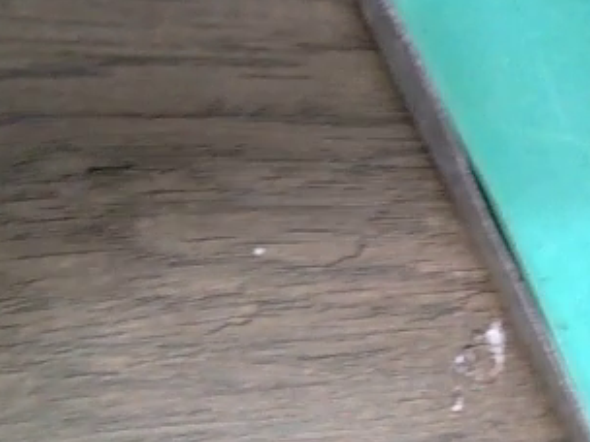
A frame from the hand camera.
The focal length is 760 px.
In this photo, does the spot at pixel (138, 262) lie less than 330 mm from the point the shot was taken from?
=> yes
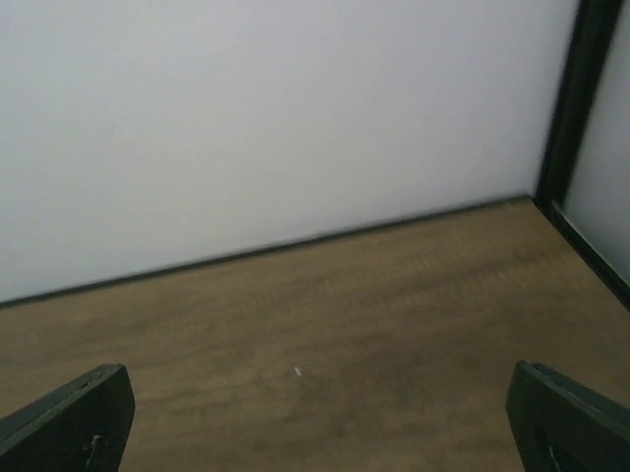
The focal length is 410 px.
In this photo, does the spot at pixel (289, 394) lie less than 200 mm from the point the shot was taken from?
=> no
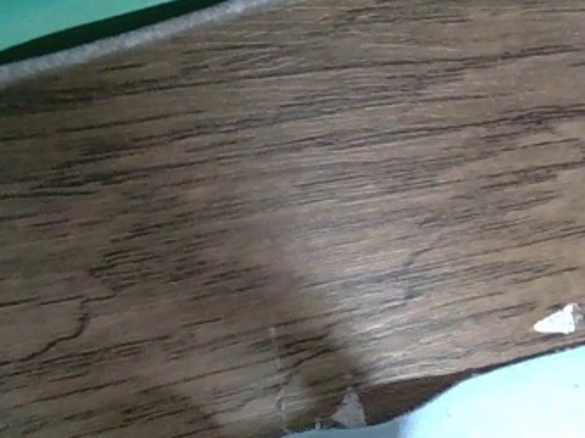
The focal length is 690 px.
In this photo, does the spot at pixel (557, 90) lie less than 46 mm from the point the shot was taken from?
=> no
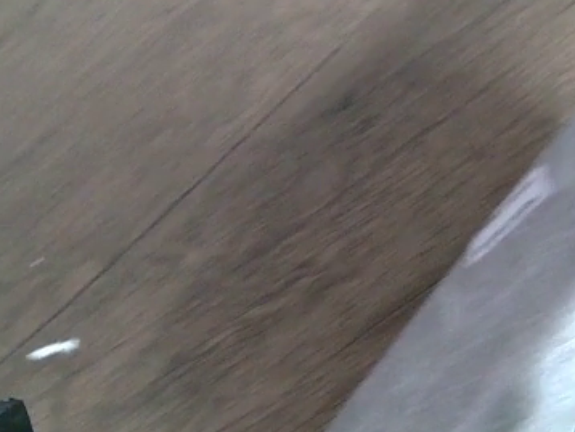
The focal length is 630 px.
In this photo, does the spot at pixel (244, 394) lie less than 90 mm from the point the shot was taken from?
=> no
